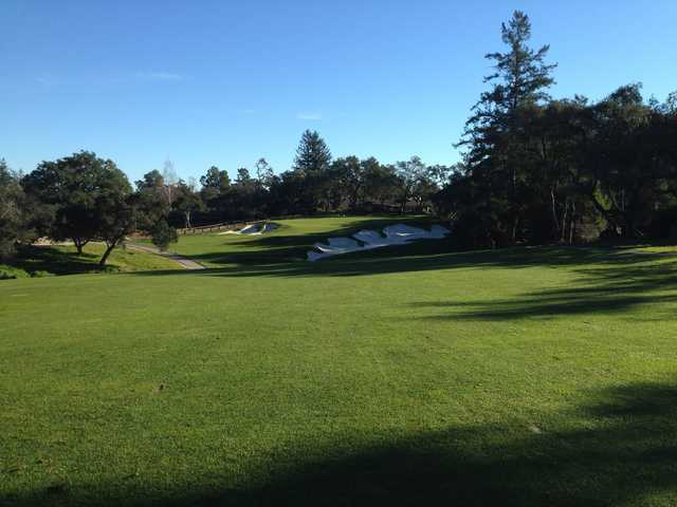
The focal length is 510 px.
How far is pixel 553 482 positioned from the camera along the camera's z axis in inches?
142

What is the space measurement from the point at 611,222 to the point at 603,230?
28.2ft

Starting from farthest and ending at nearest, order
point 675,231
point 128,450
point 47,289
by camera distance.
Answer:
point 675,231, point 47,289, point 128,450

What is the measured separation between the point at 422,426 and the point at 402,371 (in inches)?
67.9

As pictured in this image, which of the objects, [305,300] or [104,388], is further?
[305,300]

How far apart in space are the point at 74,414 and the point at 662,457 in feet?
17.4

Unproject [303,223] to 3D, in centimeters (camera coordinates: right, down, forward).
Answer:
(-549, -467, 7956)

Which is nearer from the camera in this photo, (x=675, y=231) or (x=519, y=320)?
(x=519, y=320)

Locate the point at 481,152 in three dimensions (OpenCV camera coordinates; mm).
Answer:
(13880, -9782, 49750)

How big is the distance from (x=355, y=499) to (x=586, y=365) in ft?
13.3

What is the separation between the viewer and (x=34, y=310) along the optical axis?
14008mm

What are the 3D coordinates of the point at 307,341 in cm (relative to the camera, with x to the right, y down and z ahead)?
(-50, 142, 823)

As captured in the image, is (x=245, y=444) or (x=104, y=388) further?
(x=104, y=388)

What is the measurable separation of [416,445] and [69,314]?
36.8 ft

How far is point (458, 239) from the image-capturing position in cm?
5197

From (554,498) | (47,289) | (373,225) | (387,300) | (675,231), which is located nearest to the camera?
(554,498)

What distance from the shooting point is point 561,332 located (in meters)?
8.34

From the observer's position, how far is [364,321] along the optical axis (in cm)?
1002

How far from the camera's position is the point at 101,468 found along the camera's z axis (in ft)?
13.1

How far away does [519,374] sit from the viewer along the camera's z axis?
603 centimetres

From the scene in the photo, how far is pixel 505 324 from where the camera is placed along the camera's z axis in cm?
918

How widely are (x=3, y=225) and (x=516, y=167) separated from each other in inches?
1628

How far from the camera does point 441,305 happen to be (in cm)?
1200
